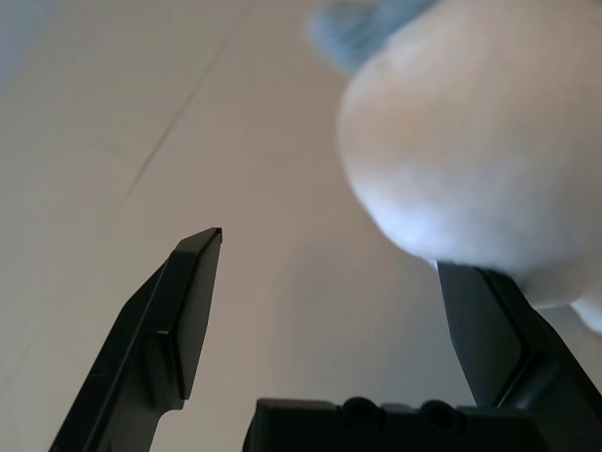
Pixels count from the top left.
The depth of the surface at (111, 393) is 6.4 cm.
The distance from the camera to the surface at (82, 438) comes out to 5.6 cm.
Along the camera's viewing axis, the surface at (544, 355) is 7.5 cm out.
The 3D distance between the surface at (71, 436) and the surface at (111, 393) comes to 0.8 cm.
From the lens, the surface at (71, 436) is about 5.7 cm away.
